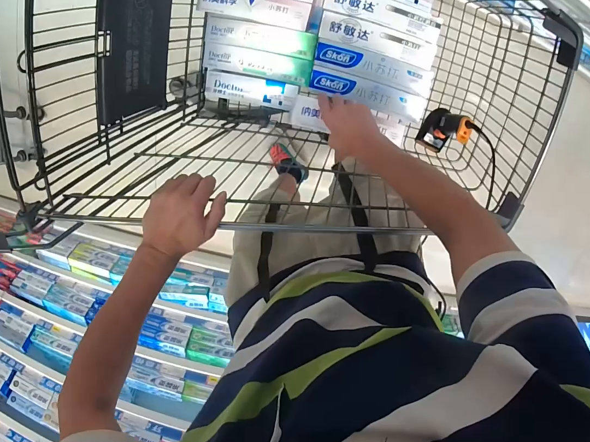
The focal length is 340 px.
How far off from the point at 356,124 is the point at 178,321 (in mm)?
1213

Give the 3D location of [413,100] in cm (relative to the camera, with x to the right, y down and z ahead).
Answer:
(24.1, -23.8, 61.3)

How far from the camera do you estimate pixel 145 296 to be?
36.0cm

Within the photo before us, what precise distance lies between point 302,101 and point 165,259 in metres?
0.358

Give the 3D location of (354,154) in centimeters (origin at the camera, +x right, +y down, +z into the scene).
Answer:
(9.2, -10.2, 50.6)

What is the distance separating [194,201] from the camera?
0.396 metres

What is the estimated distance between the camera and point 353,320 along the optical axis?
34.2cm

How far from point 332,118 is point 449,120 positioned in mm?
265

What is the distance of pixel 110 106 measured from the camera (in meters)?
0.441

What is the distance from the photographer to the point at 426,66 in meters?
0.578

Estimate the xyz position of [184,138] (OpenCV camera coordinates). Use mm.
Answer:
(-219, -165, 634)

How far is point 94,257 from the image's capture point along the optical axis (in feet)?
4.884

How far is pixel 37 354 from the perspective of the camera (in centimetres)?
102.8

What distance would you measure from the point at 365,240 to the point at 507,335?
316mm

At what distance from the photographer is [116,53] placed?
402mm

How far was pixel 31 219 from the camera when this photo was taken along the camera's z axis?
37.0cm
